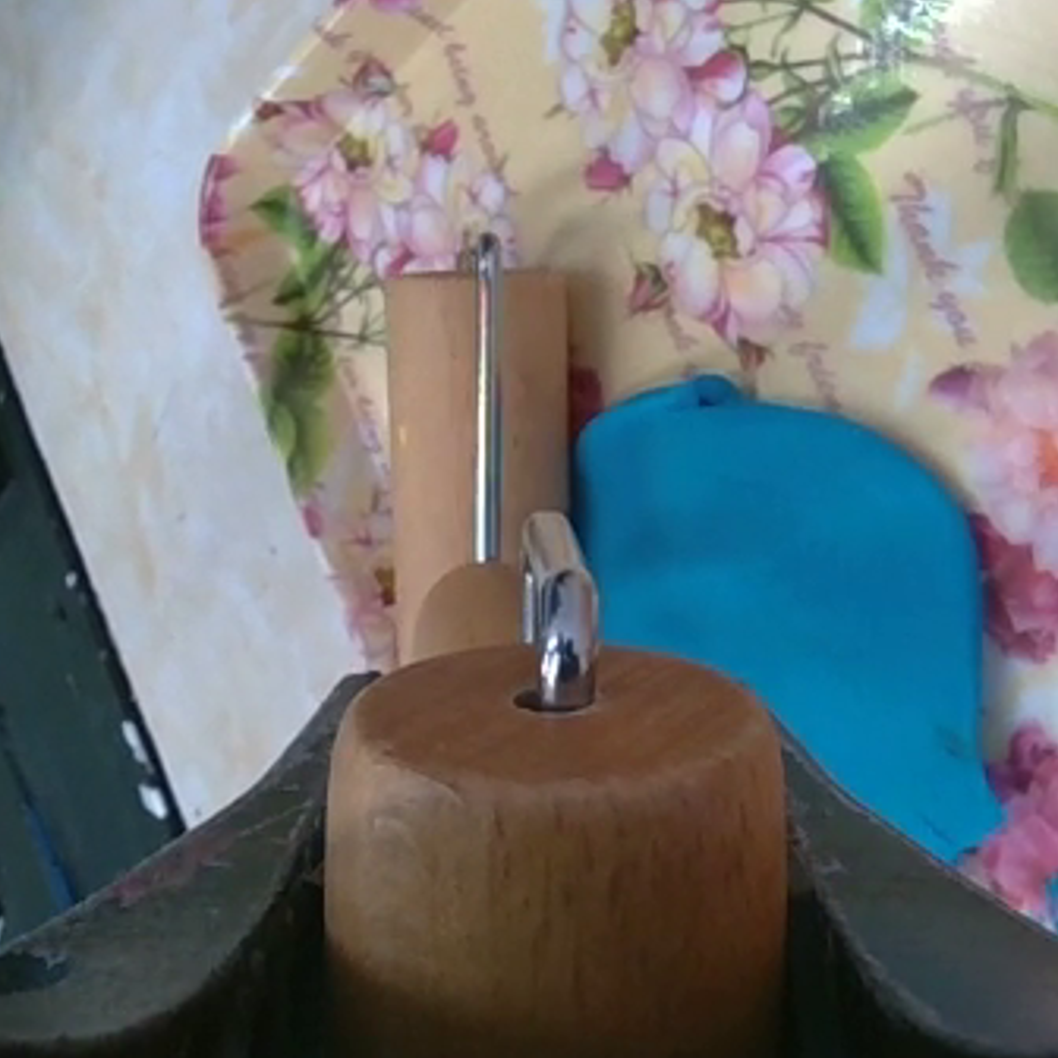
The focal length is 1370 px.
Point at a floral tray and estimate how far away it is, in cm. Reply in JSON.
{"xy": [1043, 96], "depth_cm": 18.0}
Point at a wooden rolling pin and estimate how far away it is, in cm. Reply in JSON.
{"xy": [552, 782], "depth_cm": 8.1}
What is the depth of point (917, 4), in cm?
19.0
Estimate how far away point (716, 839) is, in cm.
8.4
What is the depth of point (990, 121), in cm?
18.6
